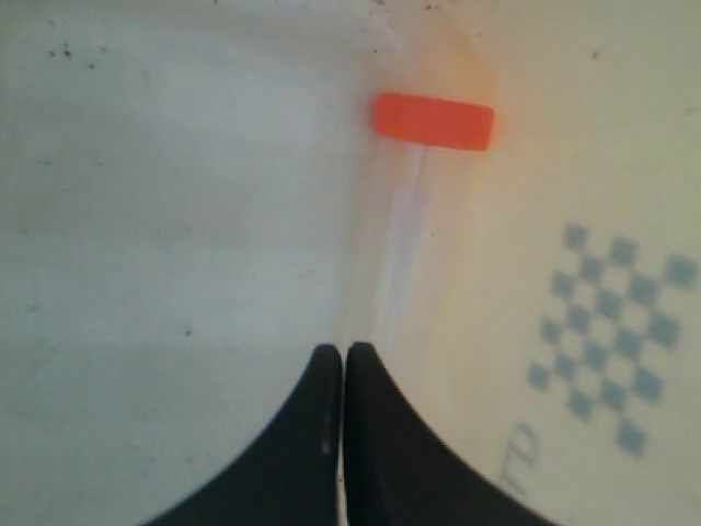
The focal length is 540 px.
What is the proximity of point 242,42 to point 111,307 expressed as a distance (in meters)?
0.08

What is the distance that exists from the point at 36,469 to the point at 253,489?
0.12 m

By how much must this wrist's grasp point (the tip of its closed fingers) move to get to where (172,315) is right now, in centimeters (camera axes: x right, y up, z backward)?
(-5.2, 0.9, -4.1)

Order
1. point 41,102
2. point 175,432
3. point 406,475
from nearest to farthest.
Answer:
point 406,475
point 41,102
point 175,432

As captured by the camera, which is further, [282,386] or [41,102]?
[282,386]

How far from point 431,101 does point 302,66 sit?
0.04m

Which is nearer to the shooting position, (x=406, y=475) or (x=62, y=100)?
(x=406, y=475)

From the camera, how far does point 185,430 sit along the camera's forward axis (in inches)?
6.82

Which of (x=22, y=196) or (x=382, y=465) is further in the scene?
(x=22, y=196)

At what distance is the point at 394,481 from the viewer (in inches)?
2.66

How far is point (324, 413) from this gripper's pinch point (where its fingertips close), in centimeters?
3.4

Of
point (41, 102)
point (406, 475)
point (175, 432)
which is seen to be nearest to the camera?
point (406, 475)

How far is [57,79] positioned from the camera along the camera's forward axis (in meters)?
0.13

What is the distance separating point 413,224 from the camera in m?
0.19

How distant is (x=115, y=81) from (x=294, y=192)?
0.06m

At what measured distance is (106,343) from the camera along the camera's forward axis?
0.15 metres

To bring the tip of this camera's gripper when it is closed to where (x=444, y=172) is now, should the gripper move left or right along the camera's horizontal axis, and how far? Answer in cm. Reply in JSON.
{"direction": "right", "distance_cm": 3.2}

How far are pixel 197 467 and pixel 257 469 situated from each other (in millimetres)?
123

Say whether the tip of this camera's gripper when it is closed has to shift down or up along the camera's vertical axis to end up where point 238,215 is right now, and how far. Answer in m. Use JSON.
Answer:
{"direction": "up", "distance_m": 0.039}

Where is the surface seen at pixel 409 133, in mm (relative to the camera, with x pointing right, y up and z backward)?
(18, 31, -158)

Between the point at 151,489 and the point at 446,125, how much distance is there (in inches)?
5.74

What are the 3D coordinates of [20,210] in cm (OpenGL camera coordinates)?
(-8.3, 0.7, -13.7)

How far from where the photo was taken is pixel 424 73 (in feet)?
0.57

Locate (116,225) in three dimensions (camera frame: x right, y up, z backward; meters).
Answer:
(-0.063, 0.004, -0.148)

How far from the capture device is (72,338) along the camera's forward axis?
0.494 feet

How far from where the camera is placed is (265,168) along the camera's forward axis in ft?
0.53

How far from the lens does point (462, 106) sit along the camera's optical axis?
0.16 meters
